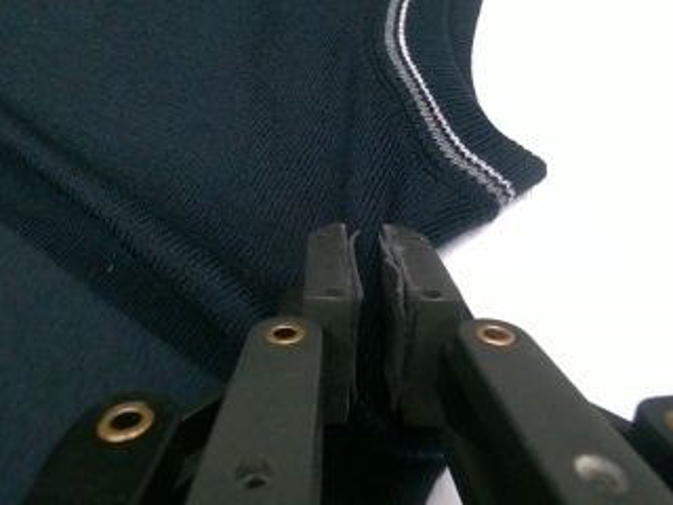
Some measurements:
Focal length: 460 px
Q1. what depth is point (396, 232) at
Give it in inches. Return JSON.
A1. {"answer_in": 4.6}

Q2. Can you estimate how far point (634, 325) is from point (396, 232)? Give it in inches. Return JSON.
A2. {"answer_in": 3.0}

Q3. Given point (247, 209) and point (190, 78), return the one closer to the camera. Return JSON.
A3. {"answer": "point (247, 209)"}

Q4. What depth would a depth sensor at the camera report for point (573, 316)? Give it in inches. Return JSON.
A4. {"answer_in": 5.3}

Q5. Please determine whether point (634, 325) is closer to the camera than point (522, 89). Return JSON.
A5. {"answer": true}

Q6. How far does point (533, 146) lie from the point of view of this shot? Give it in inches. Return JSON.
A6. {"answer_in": 6.4}

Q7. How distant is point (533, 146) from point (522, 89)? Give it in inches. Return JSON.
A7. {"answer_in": 1.1}

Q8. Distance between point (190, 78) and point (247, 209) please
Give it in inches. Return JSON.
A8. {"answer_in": 2.8}

